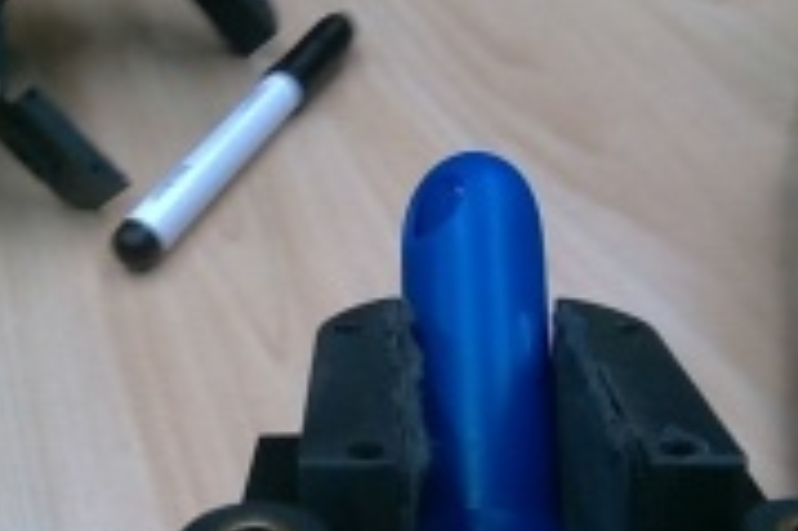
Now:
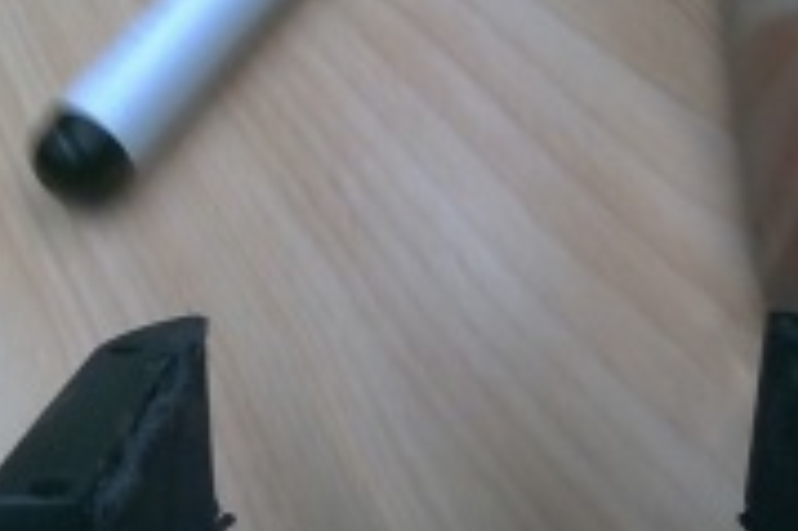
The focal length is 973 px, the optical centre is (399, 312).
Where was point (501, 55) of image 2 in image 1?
hidden
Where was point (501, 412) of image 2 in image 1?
out of view
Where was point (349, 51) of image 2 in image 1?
hidden
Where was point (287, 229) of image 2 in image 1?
hidden
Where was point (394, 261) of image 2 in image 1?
hidden
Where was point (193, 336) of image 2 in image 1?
on the gripper
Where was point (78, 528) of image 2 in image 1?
on the gripper
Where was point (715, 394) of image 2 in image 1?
out of view
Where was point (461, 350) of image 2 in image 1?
hidden
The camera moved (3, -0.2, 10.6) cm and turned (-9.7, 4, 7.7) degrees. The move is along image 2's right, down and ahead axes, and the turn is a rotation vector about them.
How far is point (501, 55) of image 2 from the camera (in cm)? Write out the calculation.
Same point in image 1: hidden, so can't triangulate
Depth by eye ≈ 17.3 cm
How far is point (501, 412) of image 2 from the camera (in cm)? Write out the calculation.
Same point in image 1: out of view, so can't triangulate
Depth by eye ≈ 13.7 cm
